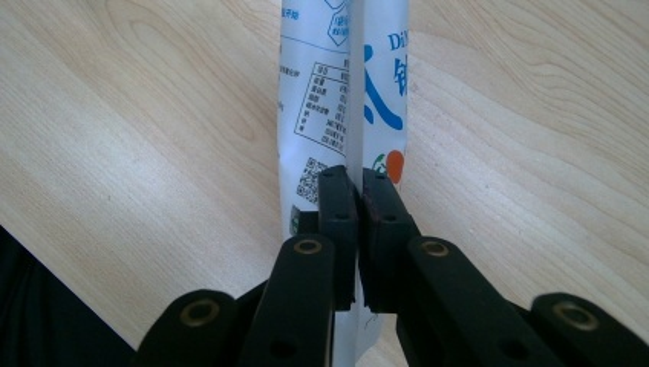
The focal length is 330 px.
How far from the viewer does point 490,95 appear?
0.20 m

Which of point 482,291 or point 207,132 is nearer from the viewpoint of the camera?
point 482,291

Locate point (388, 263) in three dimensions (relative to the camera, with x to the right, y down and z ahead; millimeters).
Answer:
(15, 19, 80)

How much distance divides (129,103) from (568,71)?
270 mm

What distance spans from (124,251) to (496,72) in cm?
24.7

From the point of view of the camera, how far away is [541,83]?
205mm

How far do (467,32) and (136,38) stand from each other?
0.20 meters

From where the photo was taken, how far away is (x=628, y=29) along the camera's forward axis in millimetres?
209

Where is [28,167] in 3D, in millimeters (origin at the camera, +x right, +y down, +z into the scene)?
(-173, -9, 193)

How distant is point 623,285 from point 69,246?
0.33m

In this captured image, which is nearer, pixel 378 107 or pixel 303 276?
pixel 303 276

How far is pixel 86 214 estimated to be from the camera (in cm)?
19.2

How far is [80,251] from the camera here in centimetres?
19.0

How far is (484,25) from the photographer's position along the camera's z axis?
0.677 ft

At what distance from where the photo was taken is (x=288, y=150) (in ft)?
0.45

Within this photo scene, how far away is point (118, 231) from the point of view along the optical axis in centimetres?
19.1

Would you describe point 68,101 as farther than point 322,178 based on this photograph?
Yes

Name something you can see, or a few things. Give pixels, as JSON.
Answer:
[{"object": "white printed pouch", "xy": [345, 92]}]
